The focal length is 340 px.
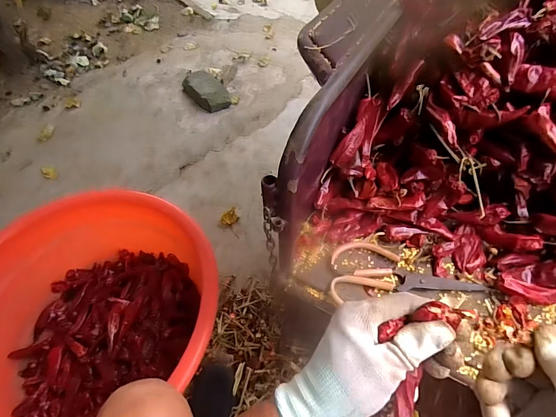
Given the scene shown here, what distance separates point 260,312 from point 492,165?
1.776 feet

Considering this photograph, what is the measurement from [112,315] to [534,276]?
0.763 meters

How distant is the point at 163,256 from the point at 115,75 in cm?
98.7

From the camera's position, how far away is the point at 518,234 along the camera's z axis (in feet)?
1.506

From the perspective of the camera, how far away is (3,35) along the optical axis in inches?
53.16

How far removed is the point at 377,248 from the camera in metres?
0.481

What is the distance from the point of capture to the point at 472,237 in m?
0.485

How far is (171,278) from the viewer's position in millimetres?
816

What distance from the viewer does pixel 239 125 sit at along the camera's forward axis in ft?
4.171

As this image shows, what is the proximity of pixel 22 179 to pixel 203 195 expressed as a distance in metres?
0.578

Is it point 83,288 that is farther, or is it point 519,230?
point 83,288

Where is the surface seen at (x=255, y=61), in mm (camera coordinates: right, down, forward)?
(-108, -671, 1564)

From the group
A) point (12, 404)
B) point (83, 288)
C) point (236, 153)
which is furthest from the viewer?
point (236, 153)

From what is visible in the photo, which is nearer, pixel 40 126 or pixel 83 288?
pixel 83 288

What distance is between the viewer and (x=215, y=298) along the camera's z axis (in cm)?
64.5

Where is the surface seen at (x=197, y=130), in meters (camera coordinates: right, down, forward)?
(-0.293, -0.283, 1.228)

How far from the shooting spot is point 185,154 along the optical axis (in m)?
1.169

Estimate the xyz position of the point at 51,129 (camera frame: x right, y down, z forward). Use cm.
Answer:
(-83.6, -29.2, 121.7)

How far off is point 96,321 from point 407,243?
713mm

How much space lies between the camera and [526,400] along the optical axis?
10.49 inches

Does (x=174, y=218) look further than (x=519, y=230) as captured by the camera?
Yes

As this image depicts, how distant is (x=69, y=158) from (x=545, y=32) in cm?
123.8

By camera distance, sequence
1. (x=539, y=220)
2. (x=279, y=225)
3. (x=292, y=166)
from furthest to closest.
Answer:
(x=539, y=220), (x=279, y=225), (x=292, y=166)
